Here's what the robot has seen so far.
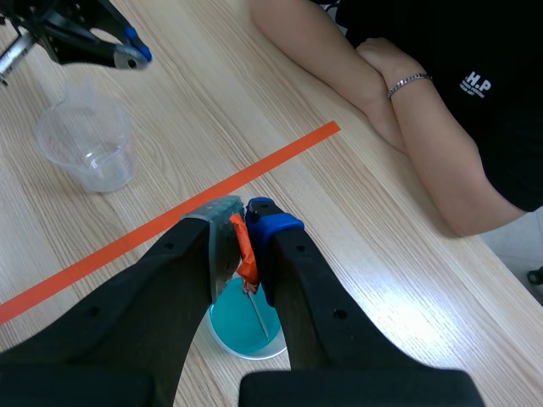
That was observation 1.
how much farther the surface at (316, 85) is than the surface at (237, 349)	18.1 cm.
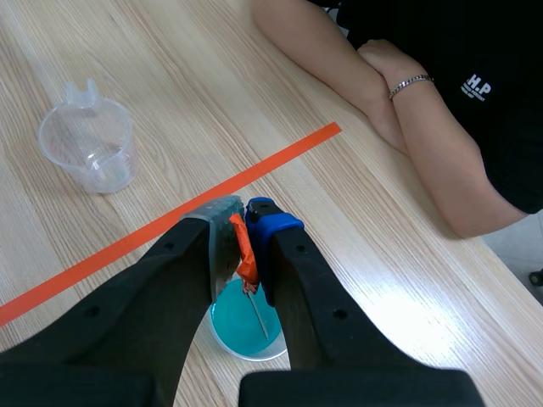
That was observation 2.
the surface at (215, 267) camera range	10.8 cm.
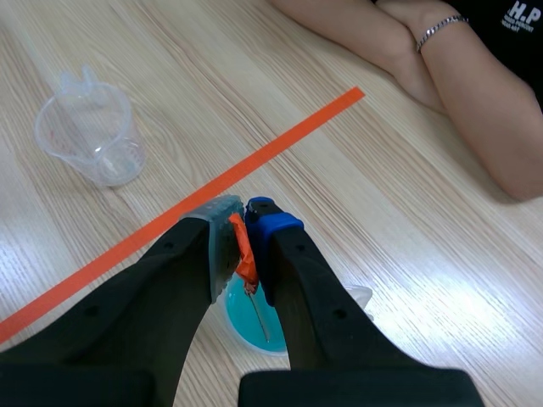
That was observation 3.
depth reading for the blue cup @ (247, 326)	32.4 cm.
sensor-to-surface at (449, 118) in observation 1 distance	44.8 cm.
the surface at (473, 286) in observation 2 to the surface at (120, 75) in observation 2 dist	58.7 cm.
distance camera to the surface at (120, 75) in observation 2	48.9 cm.
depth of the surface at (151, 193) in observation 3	39.7 cm.
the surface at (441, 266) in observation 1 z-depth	45.3 cm.
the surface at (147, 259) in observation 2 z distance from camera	8.2 cm.
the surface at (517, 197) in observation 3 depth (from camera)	38.6 cm.
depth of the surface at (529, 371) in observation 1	42.0 cm.
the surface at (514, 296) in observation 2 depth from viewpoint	45.5 cm.
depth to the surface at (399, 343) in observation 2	40.8 cm.
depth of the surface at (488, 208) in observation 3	39.7 cm.
